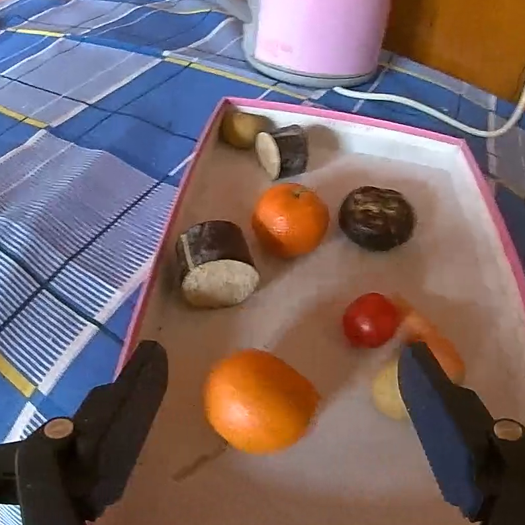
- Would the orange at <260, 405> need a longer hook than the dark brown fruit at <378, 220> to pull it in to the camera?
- No.
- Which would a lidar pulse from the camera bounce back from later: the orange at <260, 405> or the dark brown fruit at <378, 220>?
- The dark brown fruit.
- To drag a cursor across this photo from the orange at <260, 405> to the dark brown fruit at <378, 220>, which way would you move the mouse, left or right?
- Right.
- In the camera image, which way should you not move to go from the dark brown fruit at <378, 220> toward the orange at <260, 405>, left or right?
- Right.
